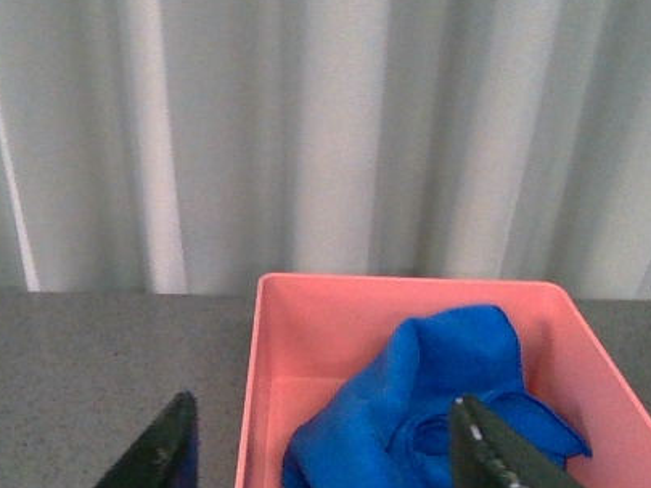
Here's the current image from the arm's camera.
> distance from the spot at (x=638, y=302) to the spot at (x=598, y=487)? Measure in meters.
0.330 m
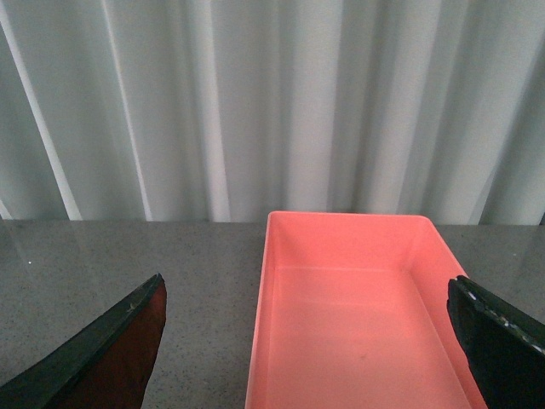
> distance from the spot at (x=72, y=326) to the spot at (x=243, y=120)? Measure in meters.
0.410 m
